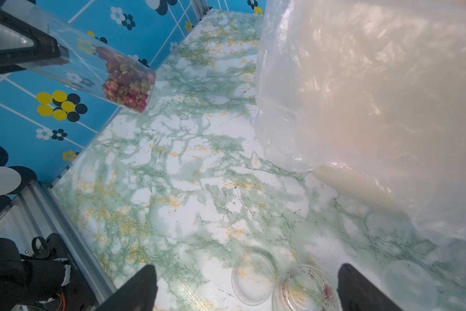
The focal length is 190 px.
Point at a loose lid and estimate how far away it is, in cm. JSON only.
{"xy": [252, 278], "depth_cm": 29.4}
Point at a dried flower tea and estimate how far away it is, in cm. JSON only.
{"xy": [129, 86], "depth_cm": 23.6}
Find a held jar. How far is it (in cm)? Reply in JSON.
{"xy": [97, 71], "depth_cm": 21.6}
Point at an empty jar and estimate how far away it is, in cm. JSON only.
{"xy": [306, 294], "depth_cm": 27.0}
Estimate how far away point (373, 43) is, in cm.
8.9
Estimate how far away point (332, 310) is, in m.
0.256
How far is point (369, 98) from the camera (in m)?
0.098
